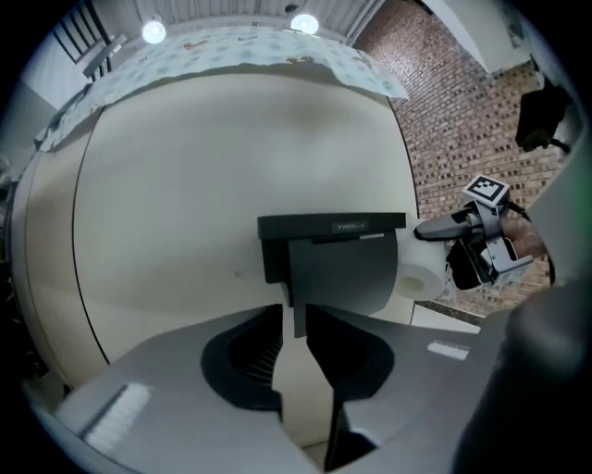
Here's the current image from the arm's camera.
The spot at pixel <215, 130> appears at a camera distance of 18.8 centimeters.
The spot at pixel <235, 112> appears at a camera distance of 19.5 centimeters.
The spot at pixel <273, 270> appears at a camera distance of 20.5 centimeters.
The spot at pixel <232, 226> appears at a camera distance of 19.7 centimeters.
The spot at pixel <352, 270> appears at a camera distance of 12.3 centimeters.
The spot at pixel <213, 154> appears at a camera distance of 18.9 centimeters.
